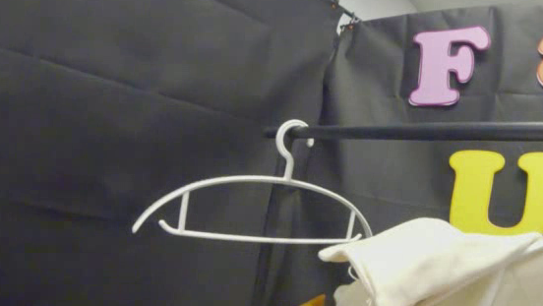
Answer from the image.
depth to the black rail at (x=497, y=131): 0.217 metres.
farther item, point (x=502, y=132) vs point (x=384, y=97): Point (x=384, y=97).
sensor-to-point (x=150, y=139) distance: 0.866 metres.
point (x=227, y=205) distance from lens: 0.975 metres.
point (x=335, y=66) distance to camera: 1.240 metres.
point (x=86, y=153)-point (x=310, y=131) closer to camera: Point (x=310, y=131).
